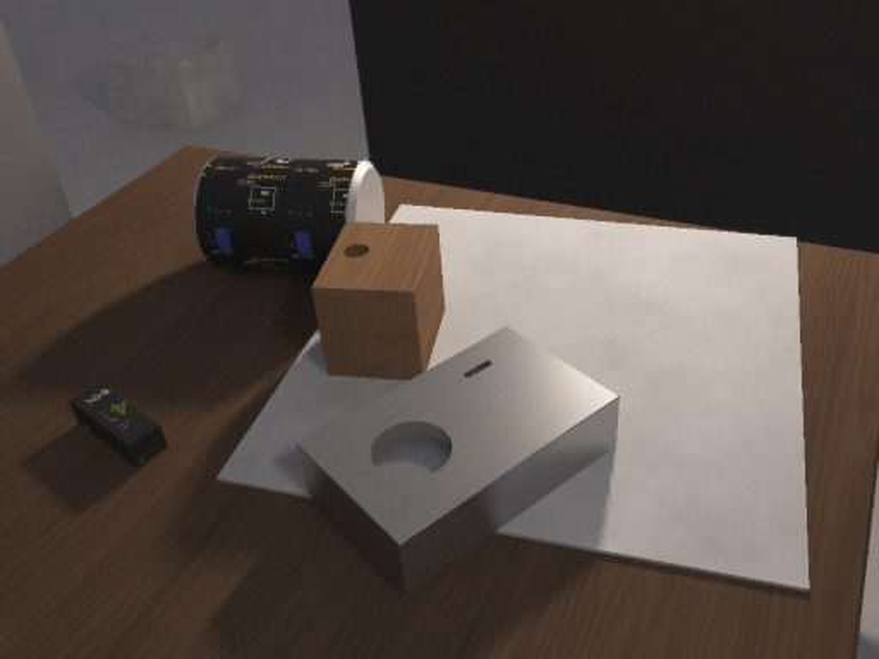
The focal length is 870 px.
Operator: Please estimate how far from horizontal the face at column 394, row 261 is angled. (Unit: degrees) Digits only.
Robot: 0
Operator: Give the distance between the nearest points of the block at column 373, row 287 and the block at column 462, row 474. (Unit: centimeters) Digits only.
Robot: 2.7
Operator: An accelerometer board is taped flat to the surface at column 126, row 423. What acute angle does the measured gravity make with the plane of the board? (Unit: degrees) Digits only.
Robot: 90
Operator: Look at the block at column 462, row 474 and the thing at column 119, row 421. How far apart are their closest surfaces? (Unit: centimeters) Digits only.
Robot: 8.9
